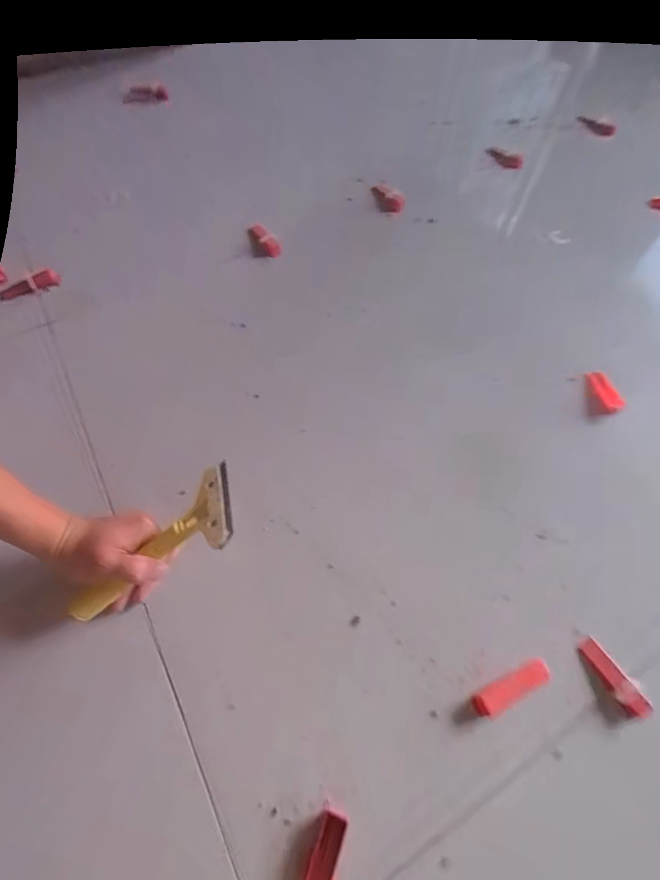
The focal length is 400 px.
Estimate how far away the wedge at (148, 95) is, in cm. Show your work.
Opposite edges: (123, 96), (168, 94)
Real size ≈ 9.4 cm
Size in the image = √((168 − 123)² + (96 − 94)²) = 45 px
Distance = focal length × real size / size in the image = 400 × 9.4 / 45 = 83.6 cm
